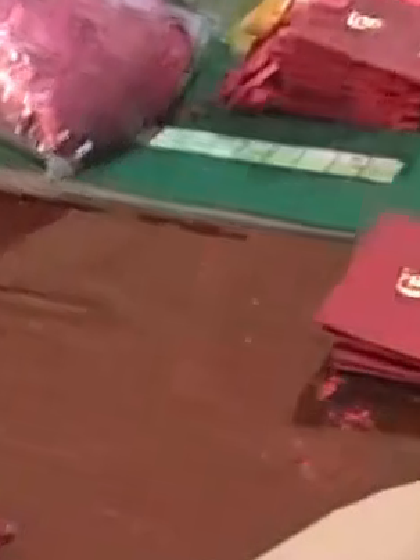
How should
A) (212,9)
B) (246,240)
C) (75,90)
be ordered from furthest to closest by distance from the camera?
(212,9) → (75,90) → (246,240)

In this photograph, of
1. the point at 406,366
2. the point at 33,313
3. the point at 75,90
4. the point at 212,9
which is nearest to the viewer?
the point at 406,366

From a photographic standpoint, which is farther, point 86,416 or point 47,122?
point 47,122

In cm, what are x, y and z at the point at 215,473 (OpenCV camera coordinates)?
(0.3, 12.5, 64.4)

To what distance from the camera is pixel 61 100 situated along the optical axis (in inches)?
35.60

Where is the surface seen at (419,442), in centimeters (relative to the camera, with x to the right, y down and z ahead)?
(13.3, 10.3, 62.8)

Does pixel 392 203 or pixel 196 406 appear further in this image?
pixel 392 203

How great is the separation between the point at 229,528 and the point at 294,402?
0.326ft

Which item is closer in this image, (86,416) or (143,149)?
(86,416)

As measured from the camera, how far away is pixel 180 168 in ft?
3.027

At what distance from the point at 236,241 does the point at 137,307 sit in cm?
11.4

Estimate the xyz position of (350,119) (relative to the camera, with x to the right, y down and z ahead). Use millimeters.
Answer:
(138, -158, 944)

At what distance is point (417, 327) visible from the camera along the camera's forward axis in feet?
2.200

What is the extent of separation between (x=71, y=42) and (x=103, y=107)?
0.075 m

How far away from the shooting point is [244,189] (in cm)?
90.5

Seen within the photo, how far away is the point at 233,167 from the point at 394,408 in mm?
346

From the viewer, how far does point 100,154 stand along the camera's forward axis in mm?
937

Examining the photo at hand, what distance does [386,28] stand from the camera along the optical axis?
951 millimetres

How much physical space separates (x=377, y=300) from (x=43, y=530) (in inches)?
10.82

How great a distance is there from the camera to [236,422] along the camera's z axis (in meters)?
0.669

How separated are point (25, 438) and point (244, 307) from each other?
19.6 cm

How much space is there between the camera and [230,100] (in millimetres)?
952

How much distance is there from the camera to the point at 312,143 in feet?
3.037
